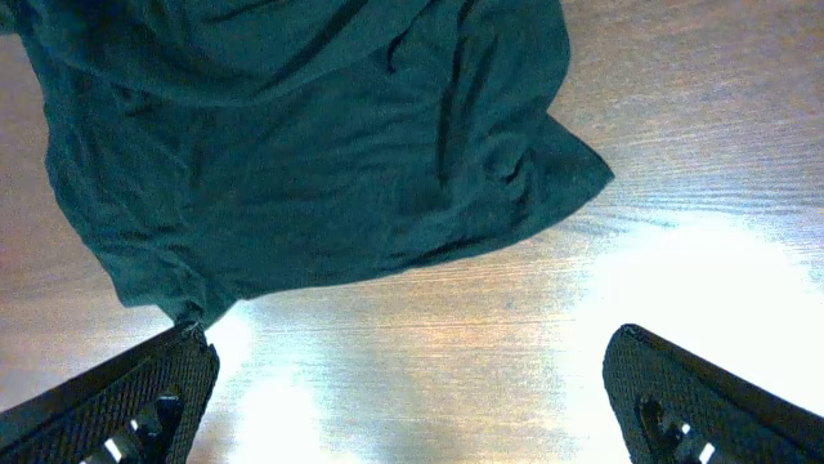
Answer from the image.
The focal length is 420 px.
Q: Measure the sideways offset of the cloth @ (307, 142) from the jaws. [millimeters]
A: 89 millimeters to the left
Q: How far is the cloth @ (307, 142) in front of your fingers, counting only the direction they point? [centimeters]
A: Approx. 28.7 centimeters
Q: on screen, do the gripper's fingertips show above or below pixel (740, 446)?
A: Above
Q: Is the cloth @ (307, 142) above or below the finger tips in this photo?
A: Above
